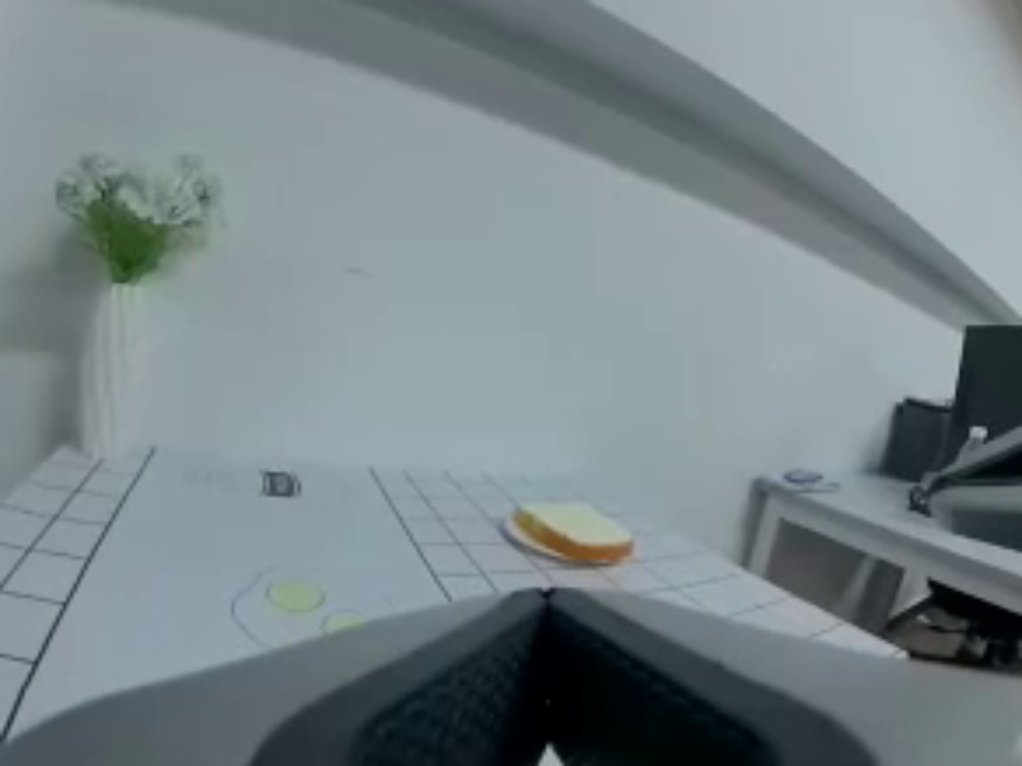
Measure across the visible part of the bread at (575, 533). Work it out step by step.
Physical span ~ 13.1 cm
Edges: (519, 533), (628, 533)
Span in the image = 628 - 519 = 109 px
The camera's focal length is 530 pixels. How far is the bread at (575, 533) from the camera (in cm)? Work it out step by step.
Distance from the camera = focal length * physical span / span in the image = 530 * 13.1 / 109 = 63.7 cm
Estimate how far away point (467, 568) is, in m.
0.506
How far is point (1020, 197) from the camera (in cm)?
187.3
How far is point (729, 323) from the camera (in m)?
1.091
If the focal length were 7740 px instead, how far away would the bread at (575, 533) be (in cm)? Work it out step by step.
Distance from the camera = focal length * physical span / span in the image = 7740 * 13.1 / 109 = 930.2 cm
